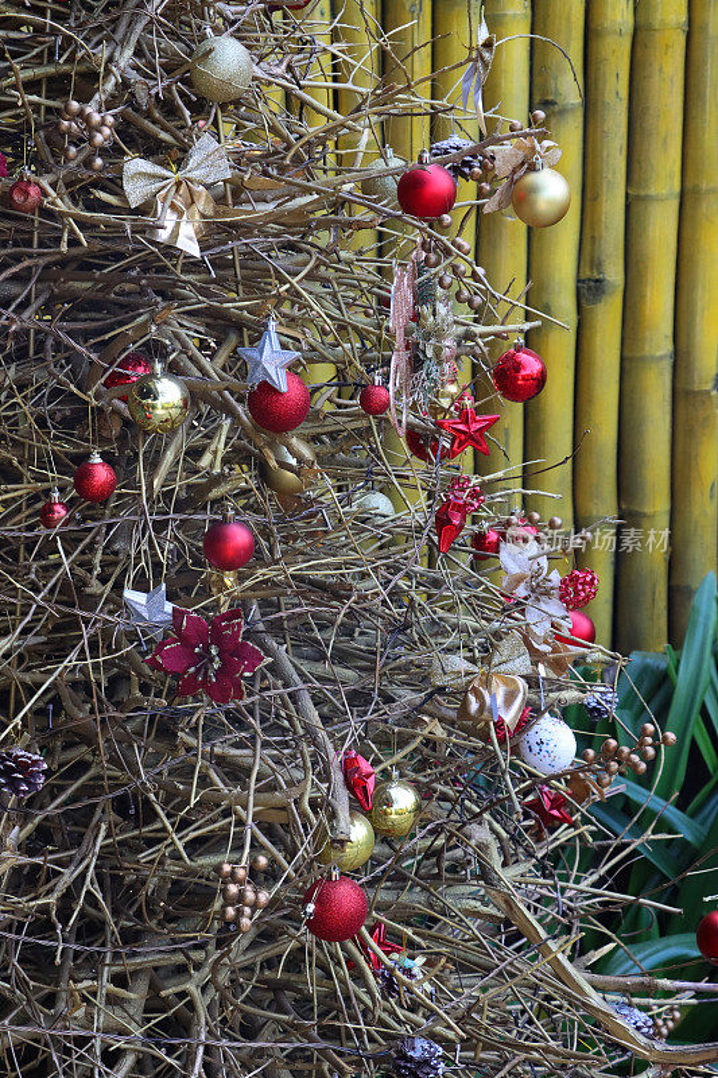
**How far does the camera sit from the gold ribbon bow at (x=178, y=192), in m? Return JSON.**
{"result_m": 1.75}

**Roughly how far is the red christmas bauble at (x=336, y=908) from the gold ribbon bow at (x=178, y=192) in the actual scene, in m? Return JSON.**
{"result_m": 0.79}

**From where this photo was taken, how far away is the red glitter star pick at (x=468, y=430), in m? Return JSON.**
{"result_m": 2.06}

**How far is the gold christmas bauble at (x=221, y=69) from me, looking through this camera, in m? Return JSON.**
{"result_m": 1.80}

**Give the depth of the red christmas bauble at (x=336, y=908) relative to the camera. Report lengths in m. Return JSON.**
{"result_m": 1.70}

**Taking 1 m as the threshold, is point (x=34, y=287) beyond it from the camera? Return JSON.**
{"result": true}

